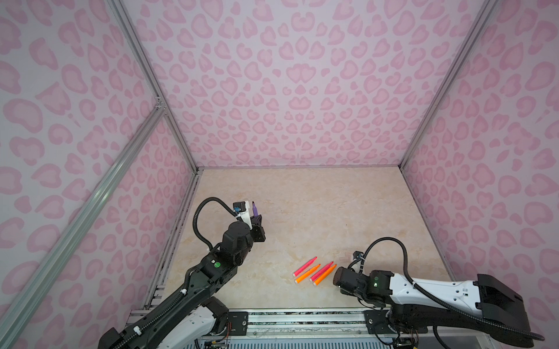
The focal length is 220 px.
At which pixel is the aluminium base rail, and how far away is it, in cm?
(277, 329), 73.9 cm
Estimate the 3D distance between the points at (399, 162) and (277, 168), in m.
0.704
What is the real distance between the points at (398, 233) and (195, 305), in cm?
84.6
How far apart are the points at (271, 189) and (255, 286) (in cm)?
47.8
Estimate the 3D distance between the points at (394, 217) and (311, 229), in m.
0.398
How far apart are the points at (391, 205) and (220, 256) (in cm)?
84.4
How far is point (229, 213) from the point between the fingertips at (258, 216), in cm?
16.1
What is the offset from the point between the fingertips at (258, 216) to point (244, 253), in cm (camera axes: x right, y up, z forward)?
-1.7, -8.2, -16.3
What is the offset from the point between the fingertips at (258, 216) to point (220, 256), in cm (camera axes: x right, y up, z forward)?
-7.9, -8.4, -18.4
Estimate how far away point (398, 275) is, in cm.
56.9
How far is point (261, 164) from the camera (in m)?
1.260
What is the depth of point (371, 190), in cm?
112.7
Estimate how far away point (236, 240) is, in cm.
55.8
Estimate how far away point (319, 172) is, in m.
1.213
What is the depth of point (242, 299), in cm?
80.7
